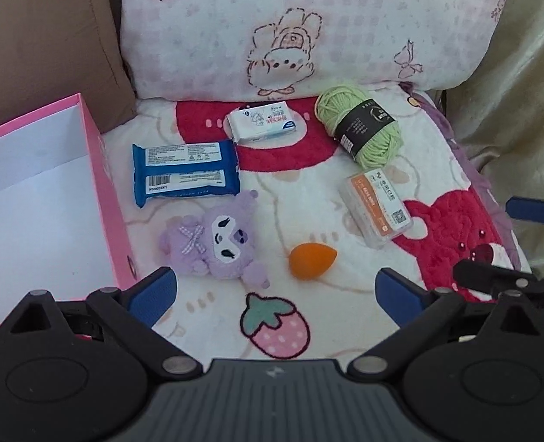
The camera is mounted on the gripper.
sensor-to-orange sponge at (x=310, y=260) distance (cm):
33.9
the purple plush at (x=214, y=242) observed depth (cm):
31.9
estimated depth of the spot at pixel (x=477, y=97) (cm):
64.0
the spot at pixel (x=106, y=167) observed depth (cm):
32.3
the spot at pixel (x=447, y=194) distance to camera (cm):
42.0
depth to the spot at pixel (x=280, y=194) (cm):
38.6
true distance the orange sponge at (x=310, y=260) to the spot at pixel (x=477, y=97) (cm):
65.0
